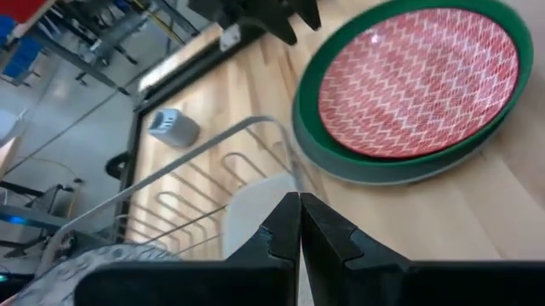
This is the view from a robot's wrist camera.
how far r the fingers from the dark green plate at (312,81)
Report lengths in cm.
Distance is 31.1 cm.

How much more must the gripper move forward for its fingers to be level with the grey plate at (377,175)? Report lengths in cm.
17.3 cm.

The red plate at (419,82): lateral and vertical shift needed to align the TCP? Report lengths in cm.
Slide 15.4 cm to the right and 2.8 cm up.

Would lining up on the grey plate at (377,175) mean heading right?
Yes

How far past the fingertips, in the pointing direction, is the red plate at (419,82)? Report lengths in cm.
Roughly 22.8 cm.

